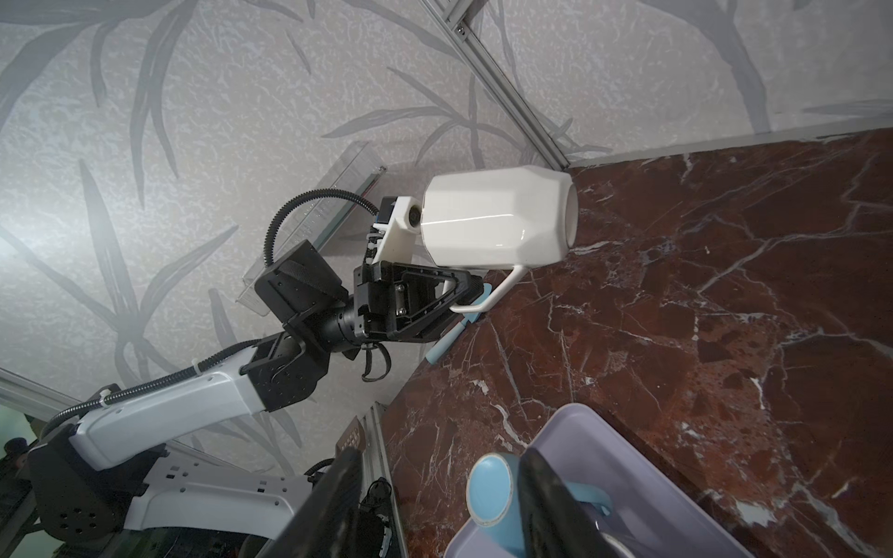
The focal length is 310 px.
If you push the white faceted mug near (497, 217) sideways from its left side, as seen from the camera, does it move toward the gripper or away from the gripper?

away from the gripper

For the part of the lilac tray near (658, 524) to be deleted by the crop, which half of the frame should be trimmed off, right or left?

right

